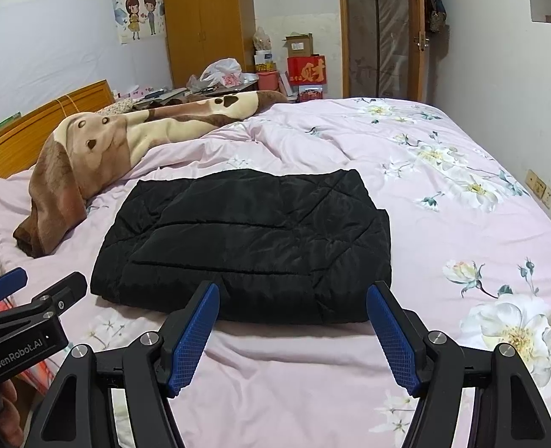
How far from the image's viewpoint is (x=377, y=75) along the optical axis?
8.623 ft

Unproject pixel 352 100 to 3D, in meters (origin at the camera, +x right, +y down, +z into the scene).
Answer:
(0.397, -0.648, 1.215)

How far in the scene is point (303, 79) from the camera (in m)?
2.474

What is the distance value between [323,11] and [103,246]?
2969 millimetres

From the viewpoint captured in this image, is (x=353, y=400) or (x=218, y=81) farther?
(x=218, y=81)

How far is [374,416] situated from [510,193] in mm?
568

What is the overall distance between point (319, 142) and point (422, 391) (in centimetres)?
80.2

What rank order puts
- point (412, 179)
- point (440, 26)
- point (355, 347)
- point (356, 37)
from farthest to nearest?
point (356, 37), point (440, 26), point (412, 179), point (355, 347)

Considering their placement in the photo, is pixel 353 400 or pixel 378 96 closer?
pixel 353 400

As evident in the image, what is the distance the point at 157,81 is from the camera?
206.3 cm

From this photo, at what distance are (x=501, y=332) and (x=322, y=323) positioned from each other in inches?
11.07

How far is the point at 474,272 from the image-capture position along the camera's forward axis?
351mm

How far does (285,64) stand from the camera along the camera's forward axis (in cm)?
250.3

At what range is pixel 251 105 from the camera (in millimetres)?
1152

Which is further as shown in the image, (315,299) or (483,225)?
(483,225)

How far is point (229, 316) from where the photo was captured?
339mm

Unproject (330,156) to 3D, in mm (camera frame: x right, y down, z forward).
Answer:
(161, -197, 732)

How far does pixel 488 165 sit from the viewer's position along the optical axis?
0.537 metres

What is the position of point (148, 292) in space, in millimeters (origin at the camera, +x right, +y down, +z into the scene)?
(-191, 102, 349)

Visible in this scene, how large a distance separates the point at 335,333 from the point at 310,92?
2717 mm

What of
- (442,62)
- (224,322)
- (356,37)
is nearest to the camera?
(224,322)

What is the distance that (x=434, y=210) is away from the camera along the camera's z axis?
0.504 meters

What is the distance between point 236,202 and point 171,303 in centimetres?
18.4
